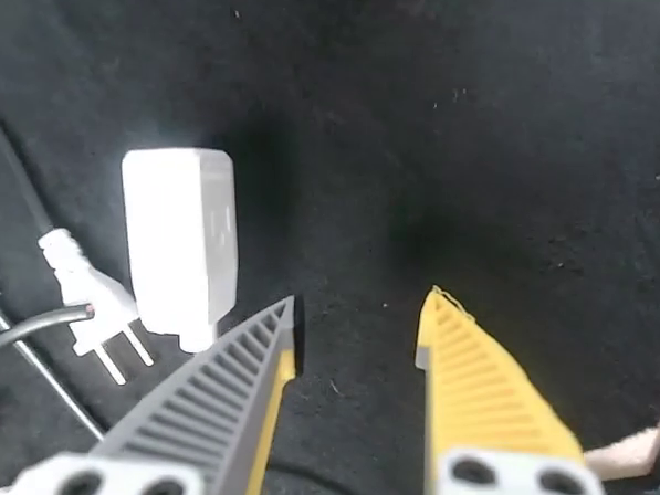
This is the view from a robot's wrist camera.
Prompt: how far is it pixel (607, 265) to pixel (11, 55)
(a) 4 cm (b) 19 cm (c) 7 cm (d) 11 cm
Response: (b) 19 cm

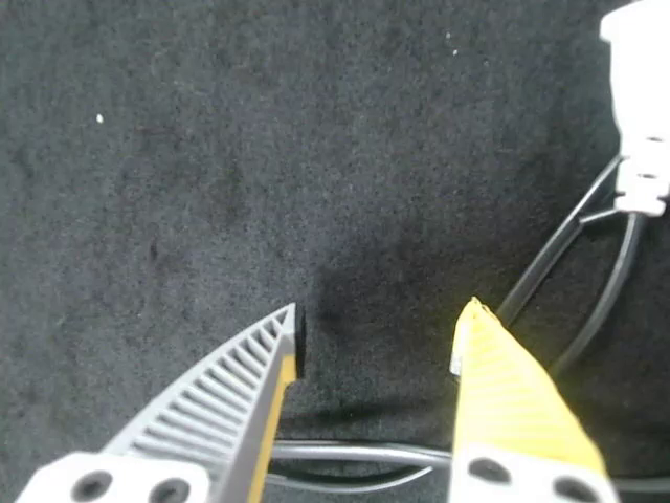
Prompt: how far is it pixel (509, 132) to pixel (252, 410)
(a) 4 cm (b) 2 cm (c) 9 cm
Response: (c) 9 cm

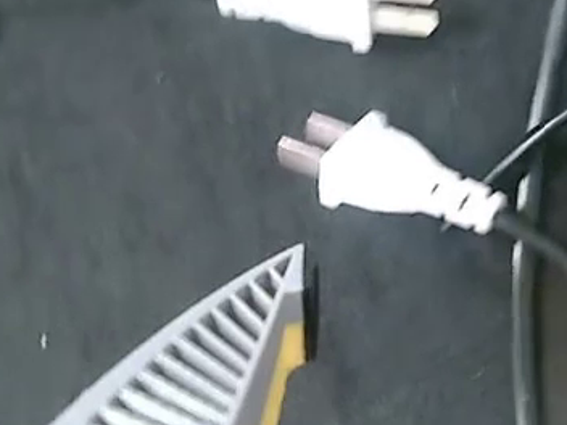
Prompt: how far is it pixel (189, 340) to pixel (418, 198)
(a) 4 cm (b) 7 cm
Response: (b) 7 cm

